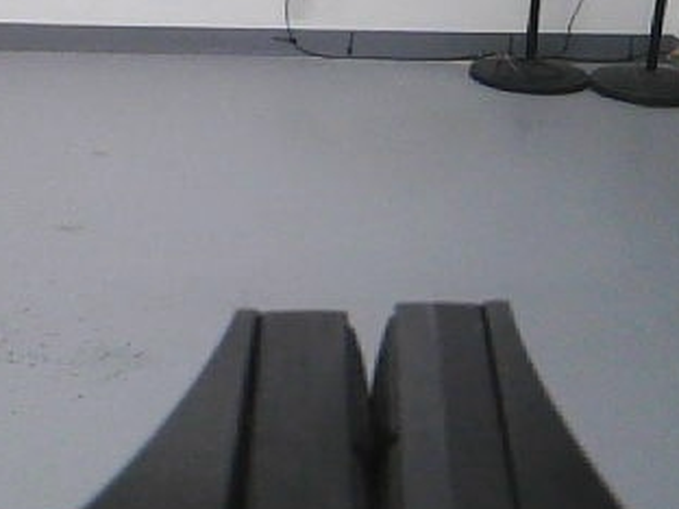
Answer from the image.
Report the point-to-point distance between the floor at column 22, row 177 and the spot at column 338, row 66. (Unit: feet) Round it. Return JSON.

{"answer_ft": 4}

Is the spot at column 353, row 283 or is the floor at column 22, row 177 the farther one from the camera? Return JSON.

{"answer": "floor at column 22, row 177"}

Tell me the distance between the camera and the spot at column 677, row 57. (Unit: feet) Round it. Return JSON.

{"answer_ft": 12}

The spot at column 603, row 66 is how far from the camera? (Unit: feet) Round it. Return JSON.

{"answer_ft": 11}

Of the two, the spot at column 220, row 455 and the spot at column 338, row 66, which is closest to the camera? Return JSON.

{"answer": "spot at column 220, row 455"}

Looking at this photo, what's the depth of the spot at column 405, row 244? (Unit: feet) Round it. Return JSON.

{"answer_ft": 8}

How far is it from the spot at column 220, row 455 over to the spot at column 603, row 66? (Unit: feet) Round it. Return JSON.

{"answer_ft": 12}

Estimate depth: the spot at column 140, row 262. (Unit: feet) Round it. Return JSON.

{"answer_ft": 7}

